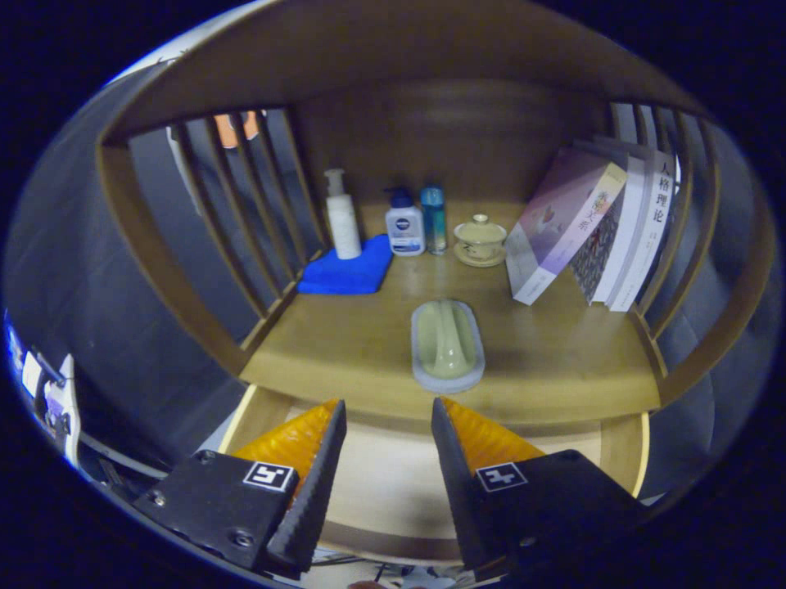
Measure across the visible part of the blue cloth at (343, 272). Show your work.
Physical size ≈ 16.0 cm
Edge pixels: (298, 286), (390, 259)
Size in the image = √((390 - 298)² + (286 - 259)²) = 96 px
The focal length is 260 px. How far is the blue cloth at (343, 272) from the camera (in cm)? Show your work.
Distance from the camera = focal length · physical size / size in the image = 260 · 16.0 / 96 = 43.3 cm
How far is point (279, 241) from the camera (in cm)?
36.5
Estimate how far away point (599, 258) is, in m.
0.27
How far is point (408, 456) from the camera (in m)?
0.29
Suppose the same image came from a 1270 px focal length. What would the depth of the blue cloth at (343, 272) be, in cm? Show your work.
Distance from the camera = focal length · physical size / size in the image = 1270 · 16.0 / 96 = 211.7 cm
